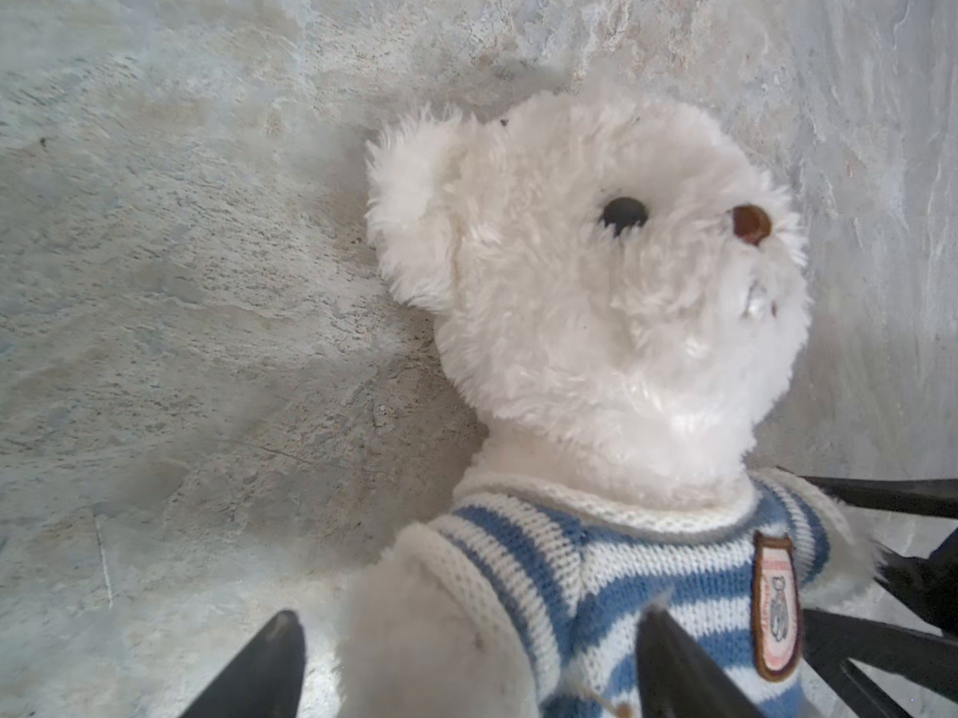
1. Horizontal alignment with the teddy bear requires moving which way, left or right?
Right.
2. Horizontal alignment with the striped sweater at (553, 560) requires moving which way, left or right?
Right.
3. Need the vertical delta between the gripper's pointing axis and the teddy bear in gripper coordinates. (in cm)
Up: 5.6cm.
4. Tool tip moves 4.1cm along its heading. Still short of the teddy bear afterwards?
Yes.
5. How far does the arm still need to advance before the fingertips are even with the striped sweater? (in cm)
About 2.1cm.
